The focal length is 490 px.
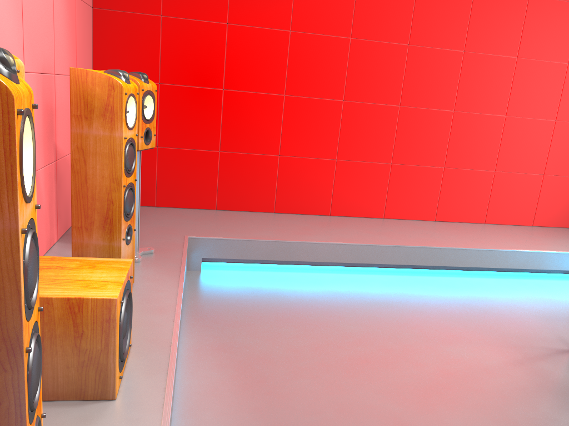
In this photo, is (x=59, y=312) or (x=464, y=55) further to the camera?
(x=464, y=55)

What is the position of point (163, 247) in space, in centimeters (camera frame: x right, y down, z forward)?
(-77, 22, 313)

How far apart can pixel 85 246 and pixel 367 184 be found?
2.68m

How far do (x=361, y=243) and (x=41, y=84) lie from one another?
2.29m

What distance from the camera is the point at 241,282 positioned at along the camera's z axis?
3.33m

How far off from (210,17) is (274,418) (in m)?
3.01

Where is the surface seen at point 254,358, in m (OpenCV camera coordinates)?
(-0.15, 0.71, 2.40)

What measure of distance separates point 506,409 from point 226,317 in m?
1.48

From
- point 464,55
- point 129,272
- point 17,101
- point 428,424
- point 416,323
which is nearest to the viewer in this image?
point 17,101

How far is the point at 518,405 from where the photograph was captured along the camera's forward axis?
2.22 m

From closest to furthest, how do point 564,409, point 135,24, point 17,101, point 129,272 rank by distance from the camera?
1. point 17,101
2. point 129,272
3. point 564,409
4. point 135,24

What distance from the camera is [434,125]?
430 cm

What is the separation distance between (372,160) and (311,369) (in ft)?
7.79

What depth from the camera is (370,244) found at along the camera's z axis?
3614mm

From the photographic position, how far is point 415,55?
13.5ft

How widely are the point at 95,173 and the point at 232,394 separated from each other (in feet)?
3.72

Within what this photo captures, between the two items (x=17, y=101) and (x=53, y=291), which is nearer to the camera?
(x=17, y=101)

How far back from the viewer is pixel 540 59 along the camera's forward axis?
4.30 meters

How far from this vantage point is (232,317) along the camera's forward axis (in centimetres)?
282

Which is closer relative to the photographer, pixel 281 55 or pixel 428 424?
pixel 428 424

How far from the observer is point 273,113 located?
4059 millimetres

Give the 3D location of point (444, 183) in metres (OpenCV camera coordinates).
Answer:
(1.44, -0.26, 4.46)

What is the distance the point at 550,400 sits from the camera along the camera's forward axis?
228 cm
